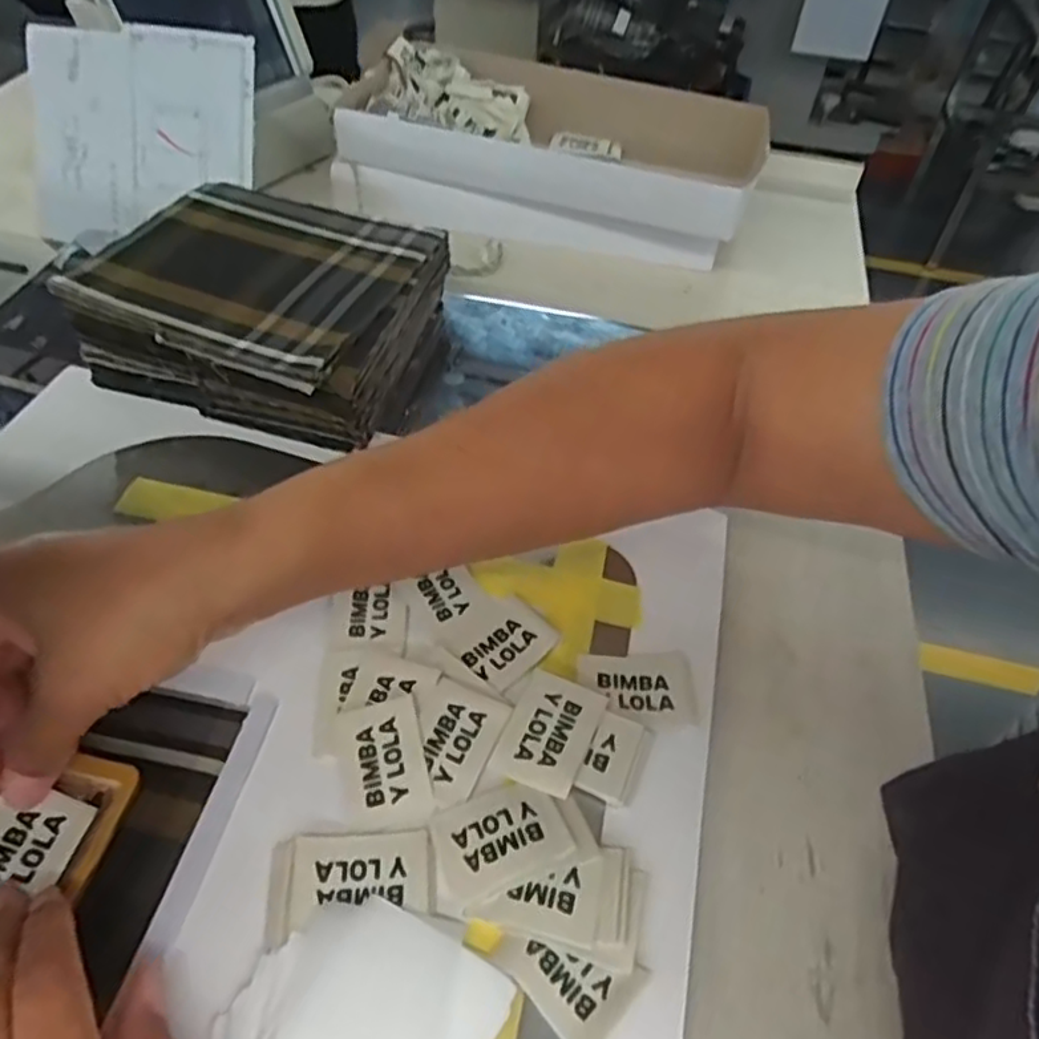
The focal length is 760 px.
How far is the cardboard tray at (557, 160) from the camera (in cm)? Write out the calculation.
Endpoints: (333, 113), (751, 191)
Actual size ≈ 34.1 cm
Size in the image = √((751 - 333)² + (191 - 113)²) = 425 px
Depth = focal length · actual size / size in the image = 760 · 34.1 / 425 = 61.0 cm
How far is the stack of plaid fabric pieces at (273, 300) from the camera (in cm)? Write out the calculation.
Endpoints: (47, 280), (411, 364)
Actual size ≈ 22.2 cm
Size in the image = √((411 - 47)² + (364 - 280)²) = 374 px
Depth = focal length · actual size / size in the image = 760 · 22.2 / 374 = 45.1 cm
